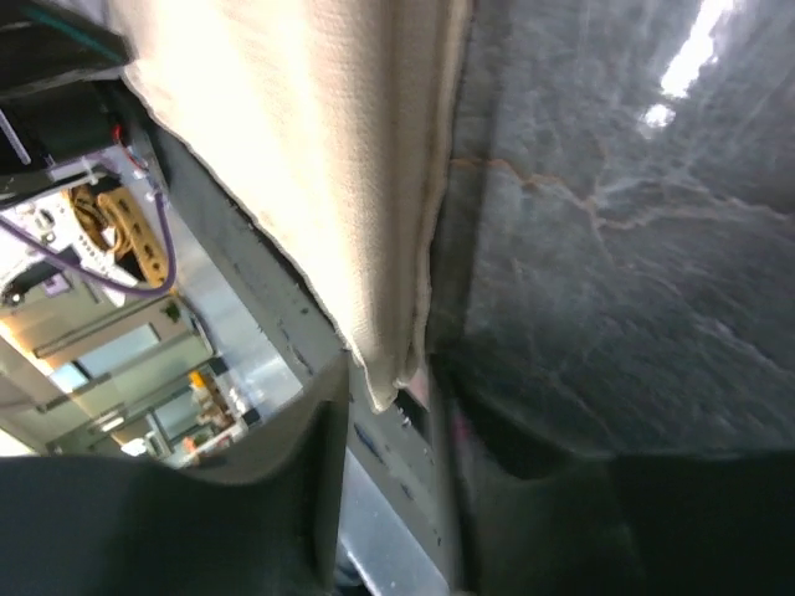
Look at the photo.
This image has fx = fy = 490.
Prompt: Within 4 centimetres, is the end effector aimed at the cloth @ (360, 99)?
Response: Nope.

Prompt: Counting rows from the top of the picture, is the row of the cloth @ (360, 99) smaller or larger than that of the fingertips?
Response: Smaller.

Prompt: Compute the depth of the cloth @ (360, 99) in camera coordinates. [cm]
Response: Approximately 9.1 centimetres.

